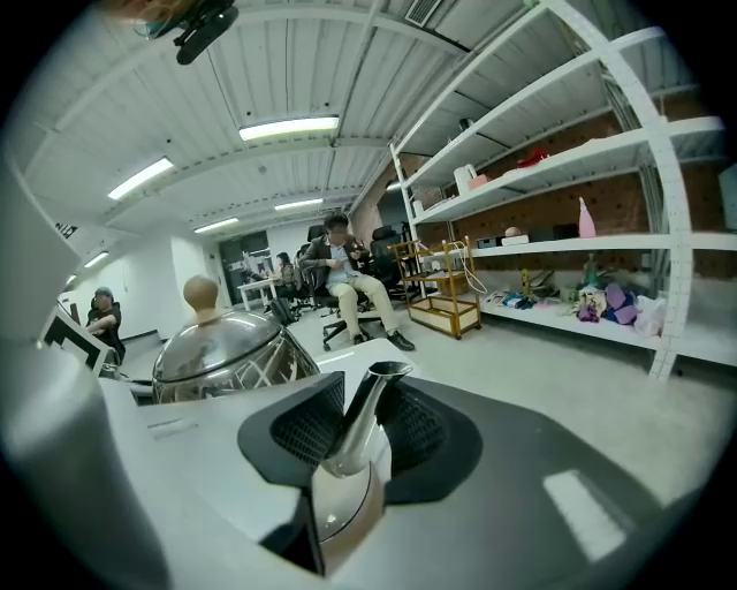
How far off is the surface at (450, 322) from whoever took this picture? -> About 115.3 cm from the camera.
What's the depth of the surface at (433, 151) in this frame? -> I'd say 161.1 cm.
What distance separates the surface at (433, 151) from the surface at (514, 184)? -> It's about 127.6 cm.
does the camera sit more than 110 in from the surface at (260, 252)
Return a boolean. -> True
